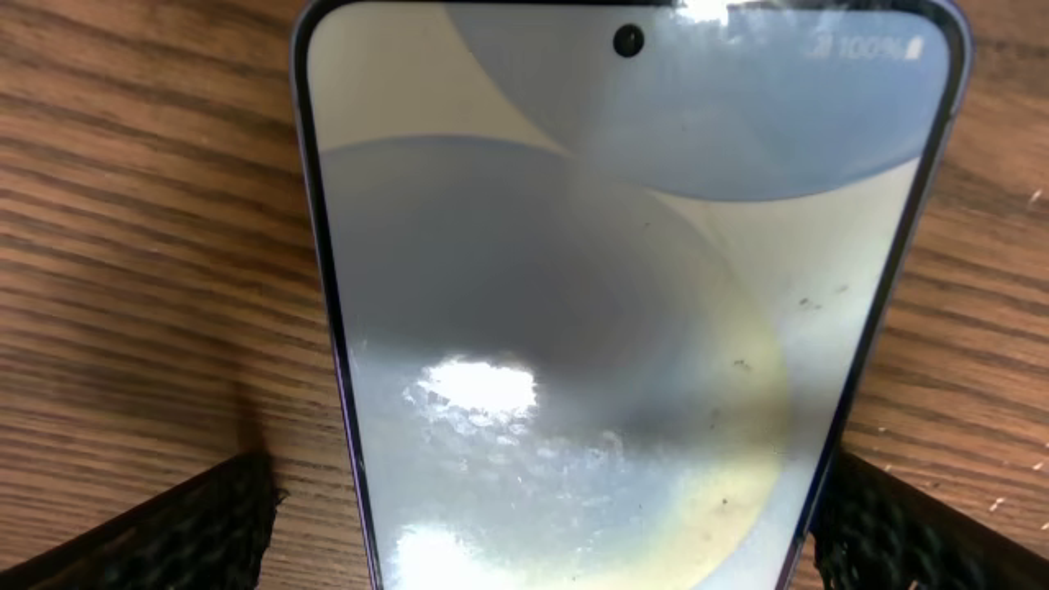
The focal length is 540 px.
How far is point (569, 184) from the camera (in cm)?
6.5
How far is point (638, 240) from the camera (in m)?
0.068
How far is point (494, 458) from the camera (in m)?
0.083
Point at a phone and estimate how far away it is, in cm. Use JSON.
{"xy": [617, 177], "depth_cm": 6.5}
